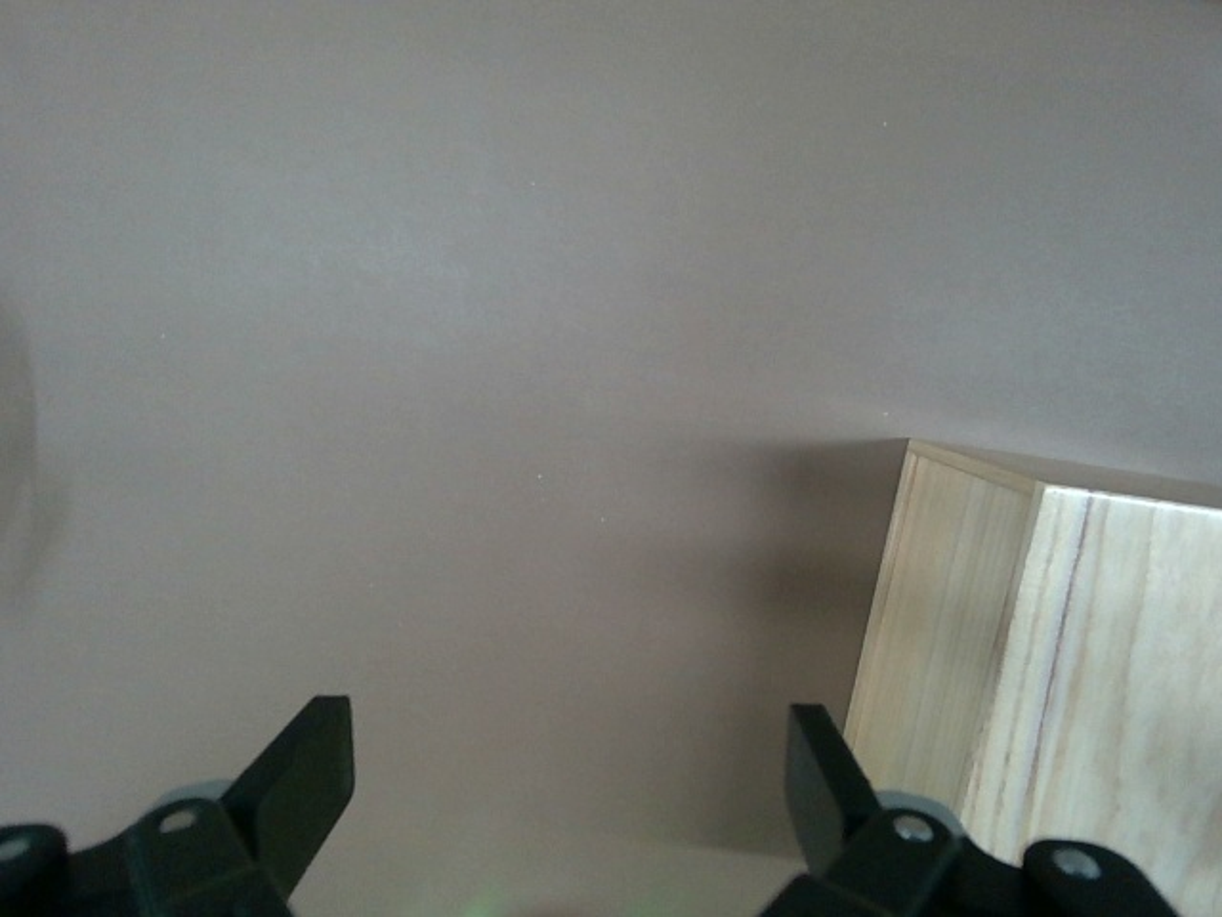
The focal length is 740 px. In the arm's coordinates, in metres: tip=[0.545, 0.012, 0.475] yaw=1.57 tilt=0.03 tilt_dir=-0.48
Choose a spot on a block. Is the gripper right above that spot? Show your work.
Block: pixel (1037, 688)
Where the gripper would land: (614, 473)
Gap right in the picture ≈ 0.258 m
Gap up in the picture ≈ -0.109 m
Picture right, in the arm's axes = (cos(yaw), sin(yaw)) = (cos(1.57), sin(1.57)) = (0.001, 1.000)
Picture up, in the arm's axes = (-sin(yaw), cos(yaw)) = (-1.000, 0.001)
Move = gap right × picture right + gap up × picture up = 0.258 × (0.001, 1.000) + (-0.109) × (-1.000, 0.001) = (0.109, 0.258) m
New position = tip + move = (0.545, 0.012) + (0.109, 0.258) = (0.654, 0.270) m
Distance to move = √(0.109² + 0.258²) = 0.280 m
Lined up (within 0.02 m)? 0.280 ≥ 0.02, so no
